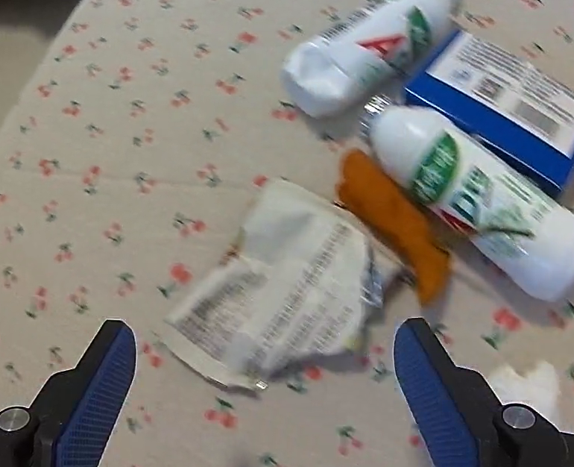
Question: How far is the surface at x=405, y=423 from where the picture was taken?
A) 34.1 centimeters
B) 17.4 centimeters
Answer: B) 17.4 centimeters

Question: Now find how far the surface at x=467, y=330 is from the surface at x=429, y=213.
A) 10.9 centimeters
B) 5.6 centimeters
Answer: B) 5.6 centimeters

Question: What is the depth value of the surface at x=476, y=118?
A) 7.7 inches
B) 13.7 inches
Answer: A) 7.7 inches

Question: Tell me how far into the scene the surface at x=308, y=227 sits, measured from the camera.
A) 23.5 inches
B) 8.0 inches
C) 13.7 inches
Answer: B) 8.0 inches

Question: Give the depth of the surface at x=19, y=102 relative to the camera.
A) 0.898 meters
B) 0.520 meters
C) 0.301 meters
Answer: C) 0.301 meters

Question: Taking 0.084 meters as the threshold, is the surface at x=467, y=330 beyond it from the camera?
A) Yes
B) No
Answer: A) Yes

